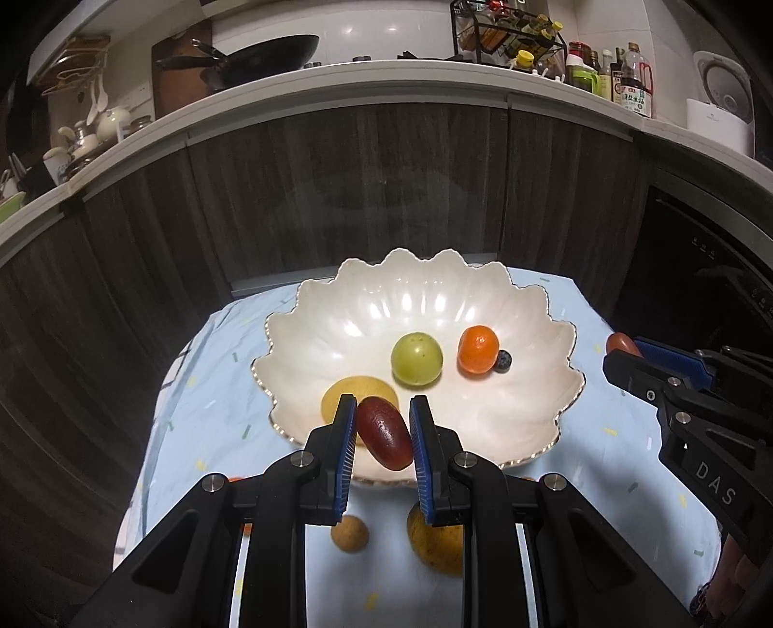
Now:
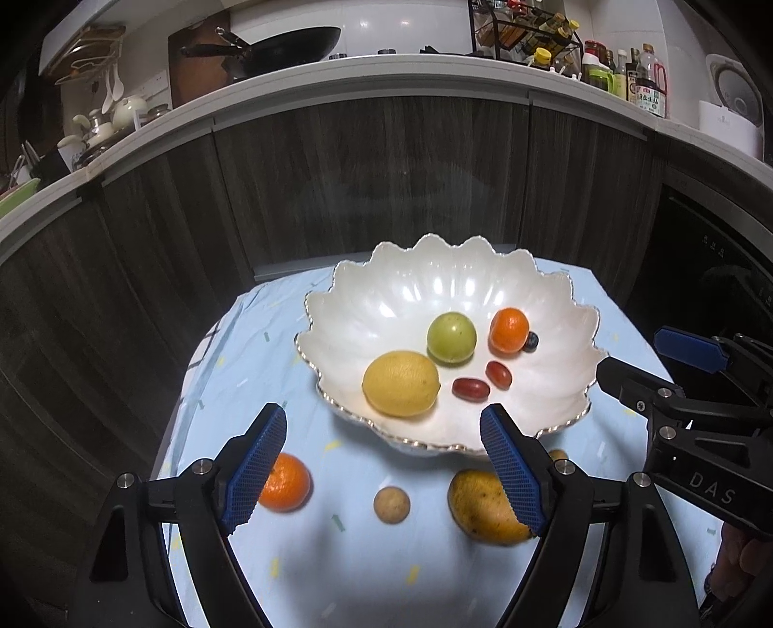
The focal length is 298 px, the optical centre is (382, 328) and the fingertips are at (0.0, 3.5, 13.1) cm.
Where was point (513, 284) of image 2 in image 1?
[486, 298]
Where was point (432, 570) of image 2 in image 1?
[391, 597]
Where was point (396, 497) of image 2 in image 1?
[352, 526]
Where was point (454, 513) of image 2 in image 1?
[412, 544]
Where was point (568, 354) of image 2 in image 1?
[542, 374]
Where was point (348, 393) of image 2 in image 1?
[306, 418]
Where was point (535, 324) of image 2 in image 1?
[507, 342]
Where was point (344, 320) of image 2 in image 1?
[308, 340]
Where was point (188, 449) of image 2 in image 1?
[159, 470]
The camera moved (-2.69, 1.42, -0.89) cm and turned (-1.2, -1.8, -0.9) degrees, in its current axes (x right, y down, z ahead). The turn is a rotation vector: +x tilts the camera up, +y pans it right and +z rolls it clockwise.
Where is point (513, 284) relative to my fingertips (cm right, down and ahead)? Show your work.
Match in image 1: (486, 298)
Lens distortion: too large to triangulate
Depth by eye ≈ 32.8 cm
Right of the camera ≈ 15.6 cm
Down from the camera ≈ -5.2 cm
From the fingertips = (right, down, depth) − fingertips = (15.6, -5.2, 32.8) − (0.0, 3.5, 13.1) = (15.6, -8.7, 19.7) cm
Between the fingers? no
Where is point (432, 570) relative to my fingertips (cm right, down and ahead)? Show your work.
Match in image 1: (391, 597)
Lens distortion: too large to triangulate
Depth by eye ≈ 14.9 cm
Right of the camera ≈ 3.3 cm
Down from the camera ≈ 16.3 cm
From the fingertips = (right, down, depth) − fingertips = (3.3, 16.3, 14.9) − (0.0, 3.5, 13.1) = (3.3, 12.8, 1.8) cm
Between the fingers? no
